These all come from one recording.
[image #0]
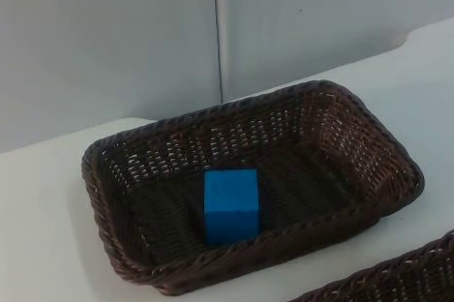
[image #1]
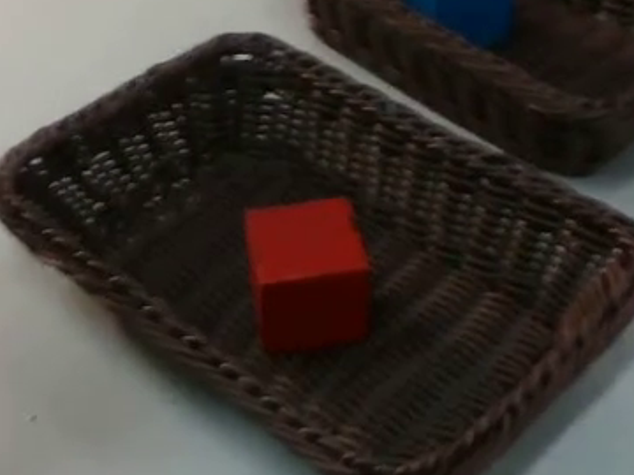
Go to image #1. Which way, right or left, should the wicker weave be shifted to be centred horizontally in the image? left
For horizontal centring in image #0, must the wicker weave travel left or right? left
